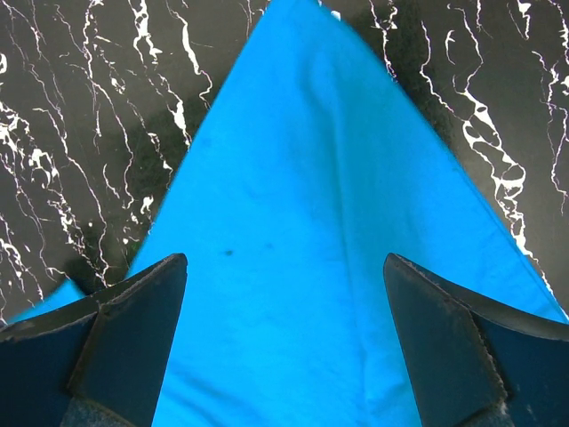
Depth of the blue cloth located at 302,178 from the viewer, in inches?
13 in
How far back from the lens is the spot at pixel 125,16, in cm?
35 cm
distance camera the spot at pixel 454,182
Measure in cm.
31 cm
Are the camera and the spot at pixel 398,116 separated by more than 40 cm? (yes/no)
No
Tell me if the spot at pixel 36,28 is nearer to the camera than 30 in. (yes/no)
Yes
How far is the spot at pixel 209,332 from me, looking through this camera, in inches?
15 in
